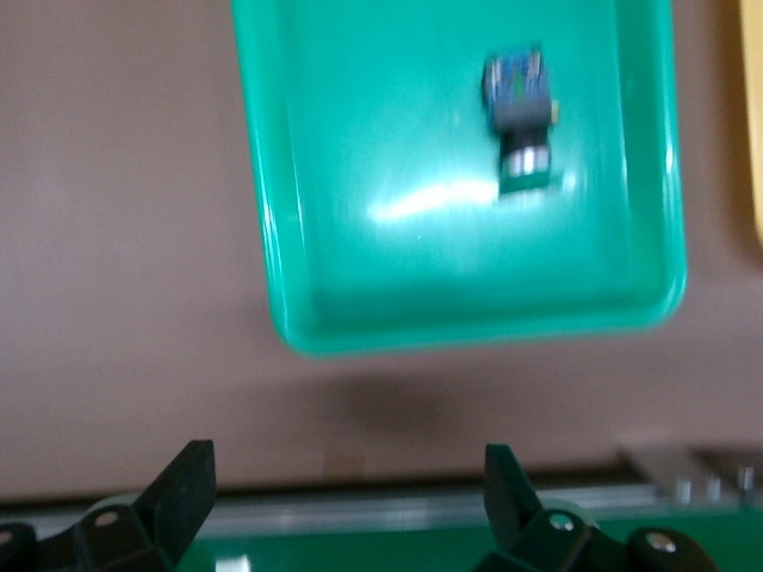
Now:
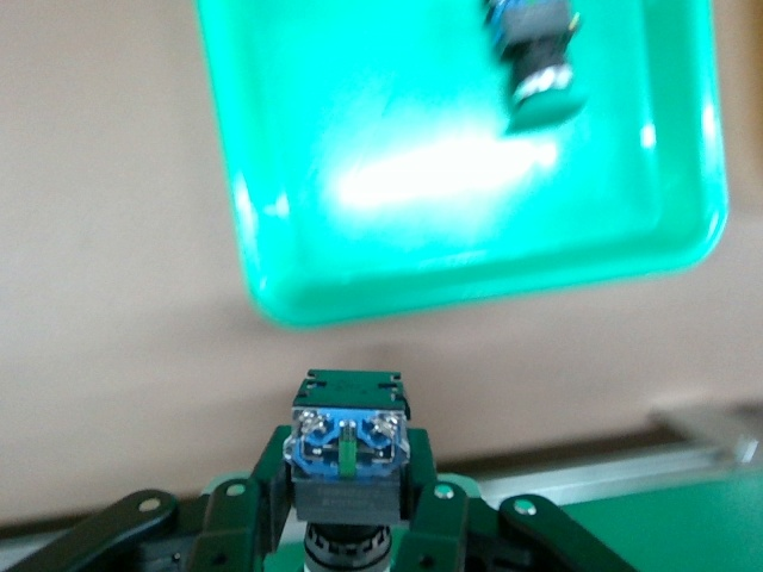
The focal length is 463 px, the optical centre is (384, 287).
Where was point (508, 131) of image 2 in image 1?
[497, 193]
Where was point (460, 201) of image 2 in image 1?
[455, 253]
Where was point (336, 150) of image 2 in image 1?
[352, 204]
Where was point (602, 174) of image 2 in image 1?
[582, 236]
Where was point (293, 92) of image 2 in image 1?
[318, 153]
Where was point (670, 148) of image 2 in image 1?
[643, 218]
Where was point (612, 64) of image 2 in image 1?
[595, 141]
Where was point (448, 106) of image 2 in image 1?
[449, 171]
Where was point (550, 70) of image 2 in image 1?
[534, 151]
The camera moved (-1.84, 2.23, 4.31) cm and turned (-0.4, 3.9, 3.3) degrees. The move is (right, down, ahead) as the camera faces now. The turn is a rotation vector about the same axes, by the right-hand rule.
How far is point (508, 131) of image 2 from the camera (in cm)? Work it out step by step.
In image 1: (497, 193)
Lens distortion: small
Corrected for the turn = (497, 193) rotated by (0.4, -3.9, -3.3) degrees = (459, 186)
Disparity in y = 186 - 131 = 55 px
Pixels from centre = 186 - 287 = -101 px
Depth = (focal length * move down - pixels from centre * move ahead) / disparity = (463 * 2.23 - (-101) * 4.31) / 55 = (1032.49 - (-435.31)) / 55 = 1467.8 / 55 = 26.7 cm
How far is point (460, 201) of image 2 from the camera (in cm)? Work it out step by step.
In image 1: (455, 253)
Lens distortion: small
Corrected for the turn = (455, 253) rotated by (0.4, -3.9, -3.3) degrees = (421, 247)
Disparity in y = 247 - 201 = 46 px
Pixels from centre = 247 - 287 = -40 px
Depth = (focal length * move down - pixels from centre * move ahead) / disparity = (463 * 2.23 - (-40) * 4.31) / 46 = (1032.49 - (-172.4)) / 46 = 1204.89 / 46 = 26.2 cm
